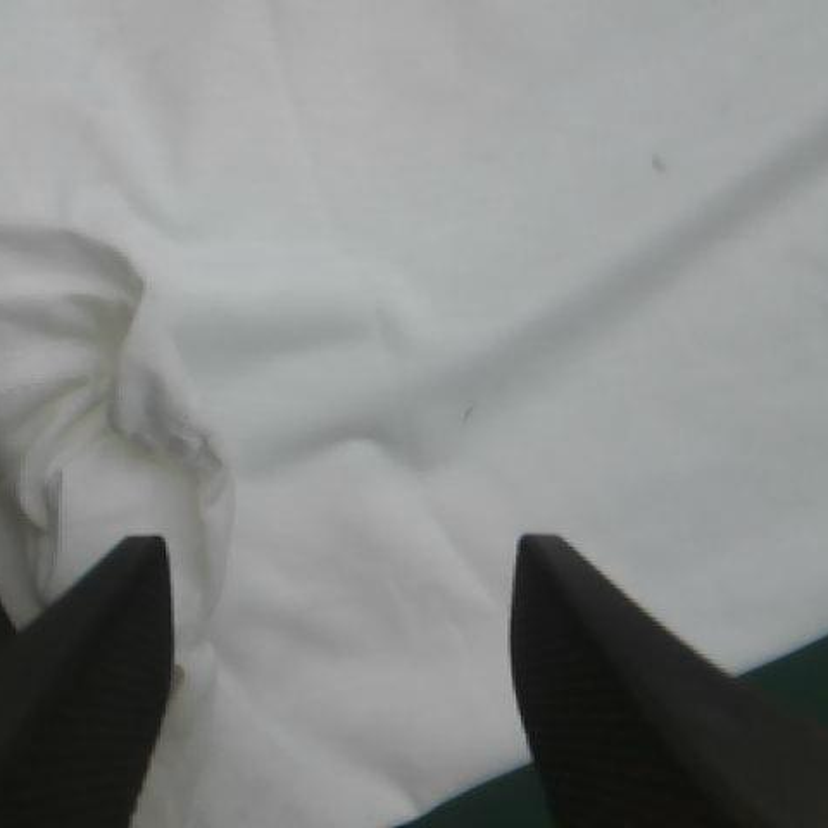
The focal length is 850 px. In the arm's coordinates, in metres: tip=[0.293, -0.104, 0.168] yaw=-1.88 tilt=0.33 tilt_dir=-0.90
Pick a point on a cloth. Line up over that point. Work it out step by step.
Cloth: at (338, 297)
Where the gripper would land: (279, 471)
Gap right in the image ≈ 0.016 m
Gap up in the image ≈ 0.041 m
Image right, in the arm's axes = (cos(yaw), sin(yaw)) = (cos(-1.88), sin(-1.88)) = (-0.304, -0.953)
Image up, in the arm's axes = (-sin(yaw), cos(yaw)) = (0.953, -0.304)
Move = gap right × image right + gap up × image up = 0.016 × (-0.304, -0.953) + 0.041 × (0.953, -0.304) = (0.034, -0.028) m
New position = tip + move = (0.293, -0.104) + (0.034, -0.028) = (0.327, -0.132) m
Distance to move = √(0.034² + (-0.028)²) = 0.044 m
Lined up already (within 0.02 m)? 0.044 ≥ 0.02, so no
